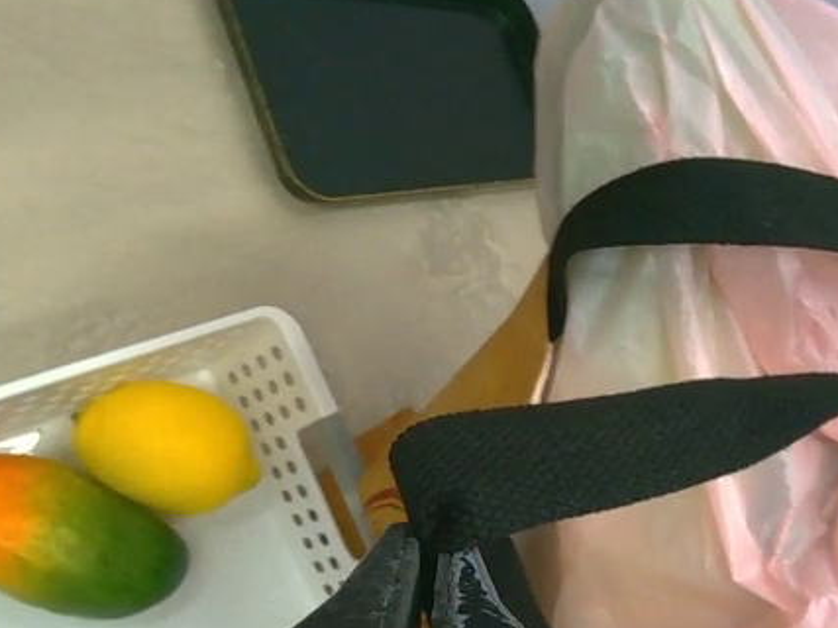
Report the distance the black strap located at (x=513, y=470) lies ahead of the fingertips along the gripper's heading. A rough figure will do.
5 mm
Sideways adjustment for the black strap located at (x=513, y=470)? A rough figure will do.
14 mm right
